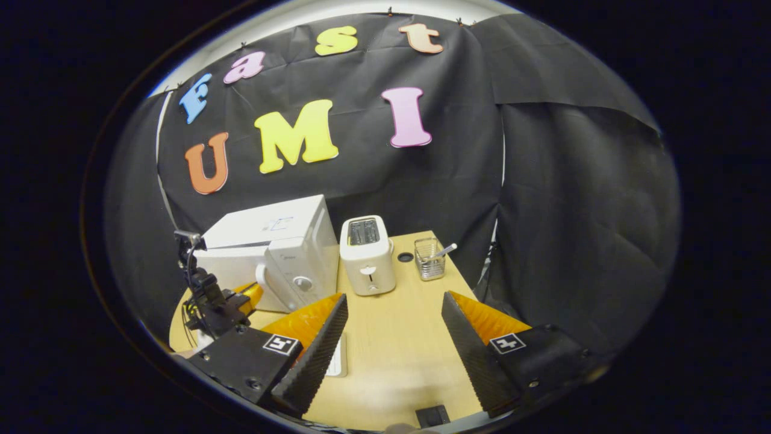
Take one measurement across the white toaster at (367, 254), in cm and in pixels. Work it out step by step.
Actual size ≈ 12.1 cm
Edges: (340, 257), (391, 253)
Apparent size = sqrt((391 - 340)^2 + (257 - 253)^2) = 51 px
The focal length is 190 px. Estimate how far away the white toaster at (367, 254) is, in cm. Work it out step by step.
Distance = focal length * actual size / apparent size = 190 * 12.1 / 51 = 45.1 cm
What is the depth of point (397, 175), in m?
0.767
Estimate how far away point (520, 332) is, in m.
0.064
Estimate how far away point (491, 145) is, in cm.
71.9
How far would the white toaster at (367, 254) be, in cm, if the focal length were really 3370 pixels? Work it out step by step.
Distance = focal length * actual size / apparent size = 3370 * 12.1 / 51 = 799.5 cm
